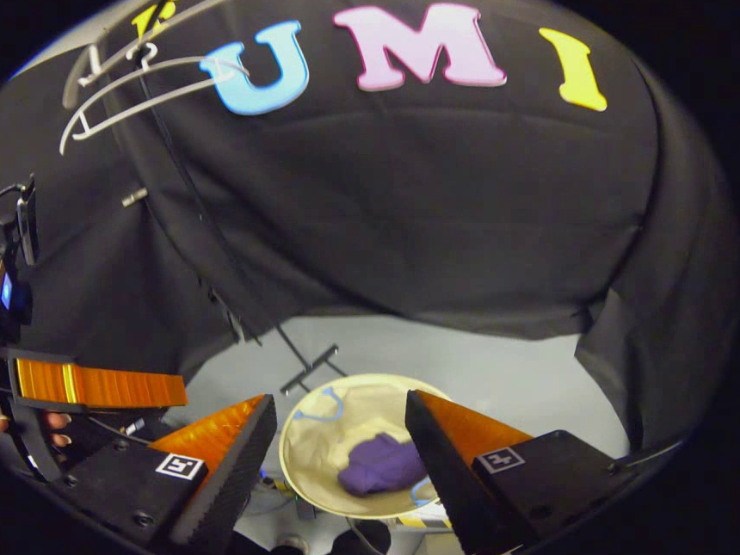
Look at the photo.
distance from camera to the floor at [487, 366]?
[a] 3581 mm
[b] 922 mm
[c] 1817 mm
[b] 922 mm
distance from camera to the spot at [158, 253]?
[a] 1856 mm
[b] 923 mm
[b] 923 mm
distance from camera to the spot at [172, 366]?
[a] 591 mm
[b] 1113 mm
[b] 1113 mm
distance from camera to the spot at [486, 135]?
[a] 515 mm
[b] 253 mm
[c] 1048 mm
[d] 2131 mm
[a] 515 mm
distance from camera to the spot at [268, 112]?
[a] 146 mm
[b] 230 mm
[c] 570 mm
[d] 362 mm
[c] 570 mm
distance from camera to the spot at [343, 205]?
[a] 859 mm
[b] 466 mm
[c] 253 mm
[a] 859 mm
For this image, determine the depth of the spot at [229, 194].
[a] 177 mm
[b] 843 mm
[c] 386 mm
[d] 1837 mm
[b] 843 mm
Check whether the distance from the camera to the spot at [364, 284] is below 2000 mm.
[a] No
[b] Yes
[b] Yes
